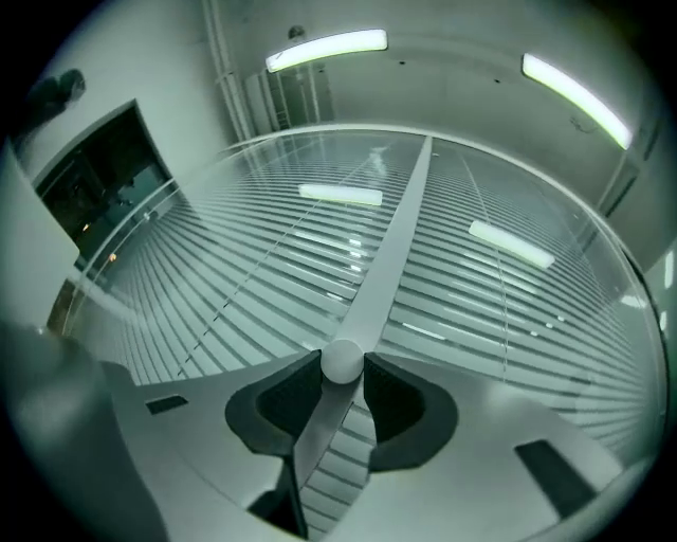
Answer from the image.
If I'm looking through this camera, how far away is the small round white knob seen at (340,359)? Close to 10.7 centimeters.
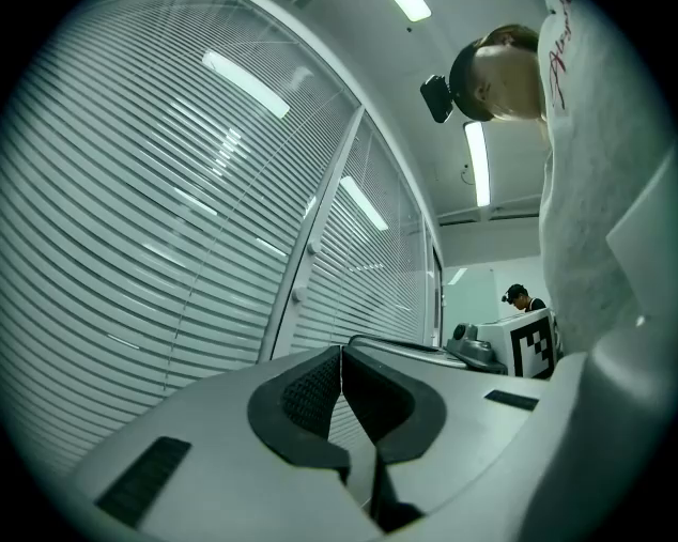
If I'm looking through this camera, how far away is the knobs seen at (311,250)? Close to 35.6 centimeters.
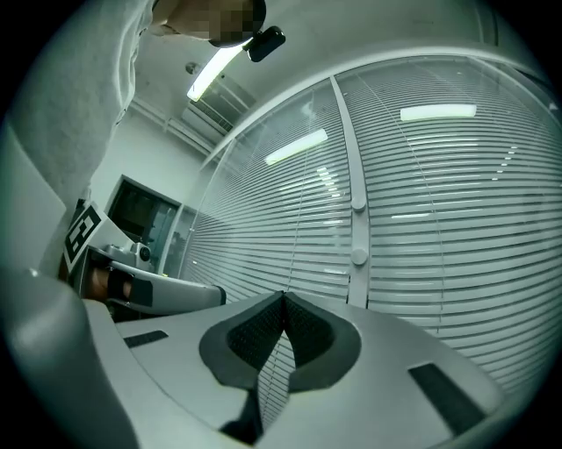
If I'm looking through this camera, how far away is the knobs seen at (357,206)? Close to 26.2 centimeters.
